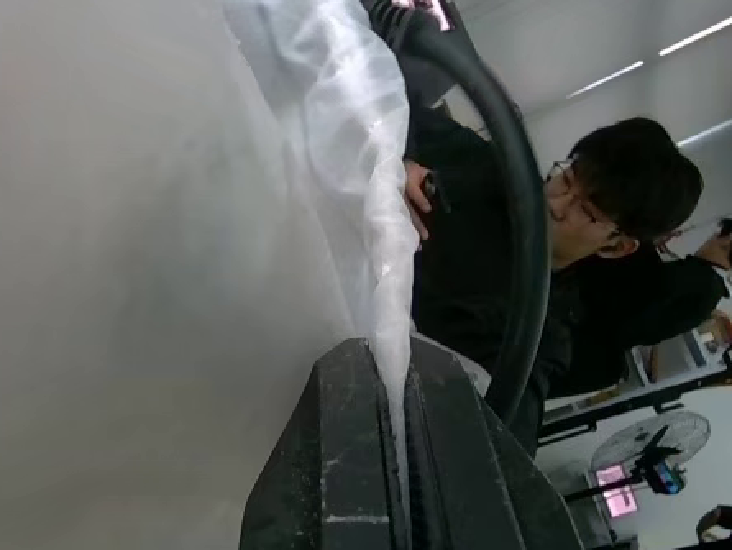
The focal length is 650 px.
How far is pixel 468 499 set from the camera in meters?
0.062

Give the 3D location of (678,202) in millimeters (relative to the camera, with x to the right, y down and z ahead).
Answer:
(457, -105, 991)

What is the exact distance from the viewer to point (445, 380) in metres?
0.076

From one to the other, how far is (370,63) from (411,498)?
0.080 metres

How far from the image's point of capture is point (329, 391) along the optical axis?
0.077 meters

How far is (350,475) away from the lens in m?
0.064

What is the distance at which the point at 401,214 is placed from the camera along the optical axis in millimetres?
100

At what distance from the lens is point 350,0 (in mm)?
123

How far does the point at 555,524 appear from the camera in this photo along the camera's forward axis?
6.2 centimetres

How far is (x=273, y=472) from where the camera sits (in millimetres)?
69

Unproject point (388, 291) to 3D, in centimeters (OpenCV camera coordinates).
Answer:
(0.3, 0.2, 8.6)

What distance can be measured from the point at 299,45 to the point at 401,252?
5.4 centimetres

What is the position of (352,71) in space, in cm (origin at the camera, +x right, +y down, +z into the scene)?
(-0.3, -3.6, 11.8)

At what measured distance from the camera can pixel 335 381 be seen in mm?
78
